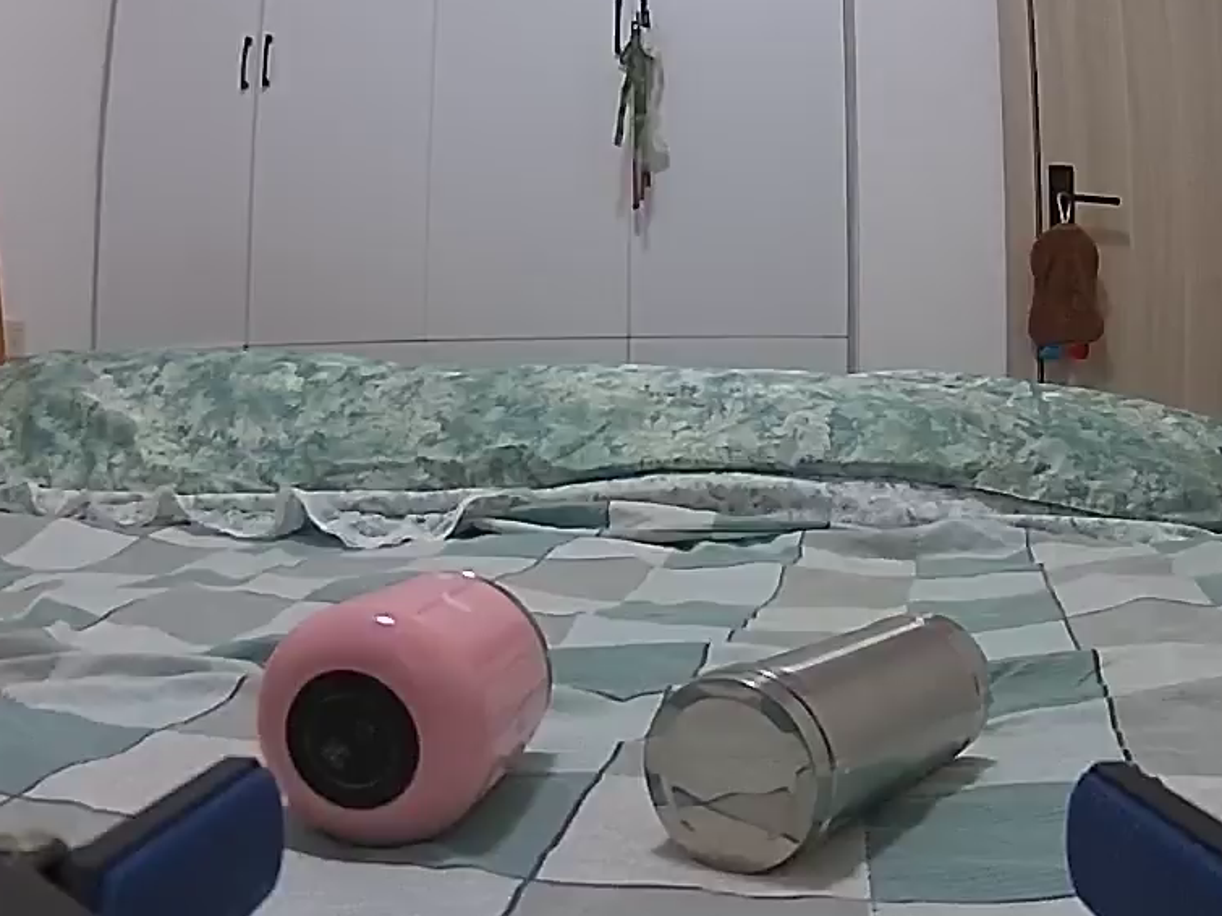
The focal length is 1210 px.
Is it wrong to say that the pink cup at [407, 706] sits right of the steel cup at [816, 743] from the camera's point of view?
yes
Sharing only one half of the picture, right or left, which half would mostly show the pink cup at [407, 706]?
left
